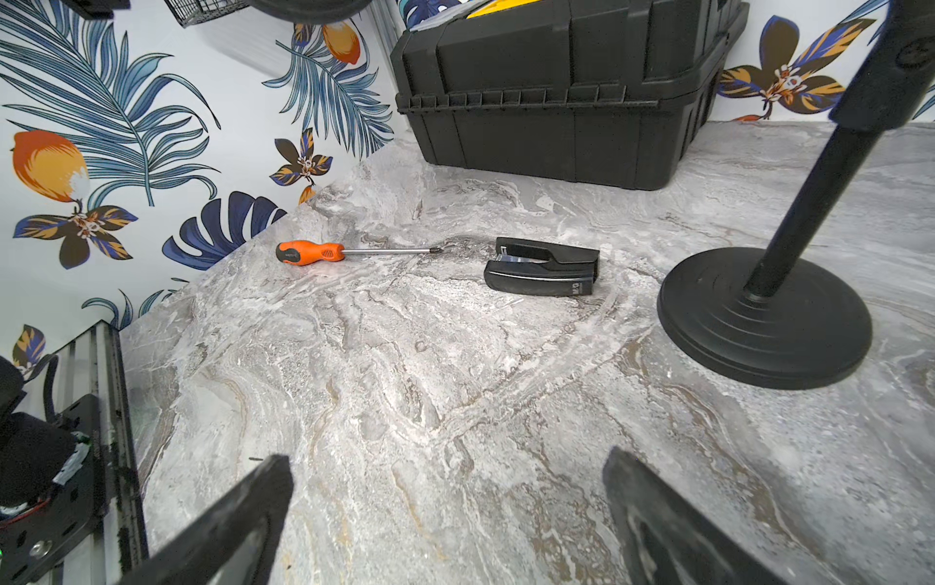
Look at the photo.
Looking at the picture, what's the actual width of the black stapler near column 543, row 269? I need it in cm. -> Best guess: 4.9 cm.
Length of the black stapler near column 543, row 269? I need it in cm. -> It's 10.2 cm long.
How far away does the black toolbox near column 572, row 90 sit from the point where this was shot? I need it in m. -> The black toolbox near column 572, row 90 sits about 0.345 m away.
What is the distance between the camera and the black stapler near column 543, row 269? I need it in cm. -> Approximately 30.4 cm.
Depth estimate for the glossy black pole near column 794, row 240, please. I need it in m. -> 0.196 m or so.
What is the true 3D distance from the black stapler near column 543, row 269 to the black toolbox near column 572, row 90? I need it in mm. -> Estimated: 187 mm.
